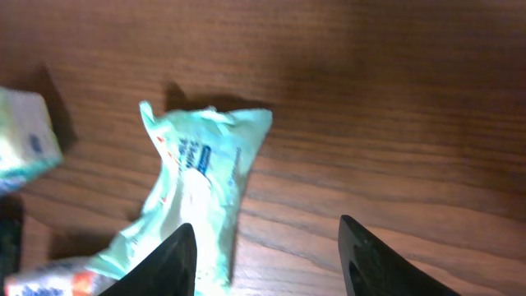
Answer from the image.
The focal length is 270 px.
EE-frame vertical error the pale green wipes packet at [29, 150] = Up by 0.3 centimeters.
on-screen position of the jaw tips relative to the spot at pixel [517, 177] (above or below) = Below.
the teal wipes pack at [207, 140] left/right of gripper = Left.
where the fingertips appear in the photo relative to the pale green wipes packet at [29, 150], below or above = Below.
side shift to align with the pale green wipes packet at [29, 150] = Left by 13.9 centimeters.
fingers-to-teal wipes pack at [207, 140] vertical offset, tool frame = Up by 1.2 centimeters.
